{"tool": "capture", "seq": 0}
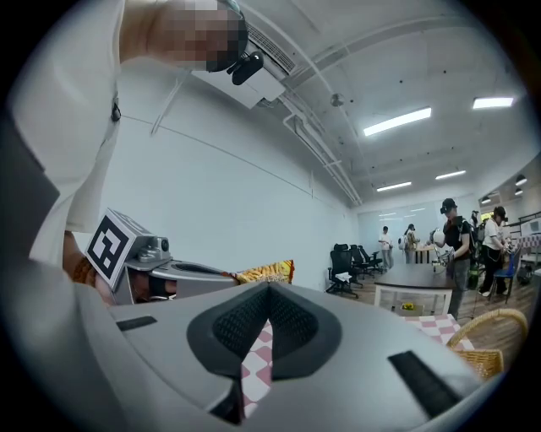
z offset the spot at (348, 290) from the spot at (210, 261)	4 feet
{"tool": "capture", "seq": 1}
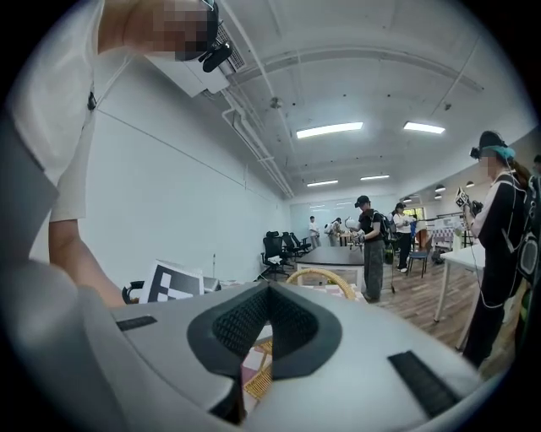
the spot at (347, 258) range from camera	5 feet
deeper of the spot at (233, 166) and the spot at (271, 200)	the spot at (271, 200)
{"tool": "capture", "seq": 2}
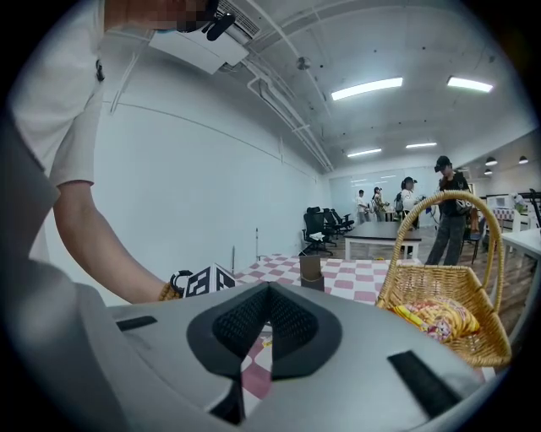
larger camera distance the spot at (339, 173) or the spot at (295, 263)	the spot at (339, 173)
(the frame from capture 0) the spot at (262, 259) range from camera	5 feet
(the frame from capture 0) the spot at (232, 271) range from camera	4 feet
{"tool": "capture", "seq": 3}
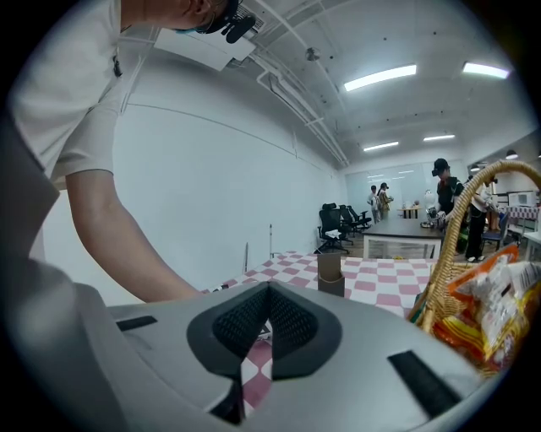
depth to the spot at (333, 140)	9 feet
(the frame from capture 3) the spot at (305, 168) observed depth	8 feet
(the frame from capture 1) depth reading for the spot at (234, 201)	7 feet
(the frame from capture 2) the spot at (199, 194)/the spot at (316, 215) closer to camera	the spot at (199, 194)
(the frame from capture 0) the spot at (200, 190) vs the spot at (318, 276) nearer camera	the spot at (200, 190)
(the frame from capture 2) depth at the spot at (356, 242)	4 feet
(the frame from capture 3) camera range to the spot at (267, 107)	6 feet
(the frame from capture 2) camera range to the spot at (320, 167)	16 feet
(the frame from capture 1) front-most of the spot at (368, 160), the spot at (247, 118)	the spot at (247, 118)
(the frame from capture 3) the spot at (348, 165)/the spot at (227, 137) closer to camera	the spot at (227, 137)
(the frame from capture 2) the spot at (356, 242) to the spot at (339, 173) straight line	15 feet
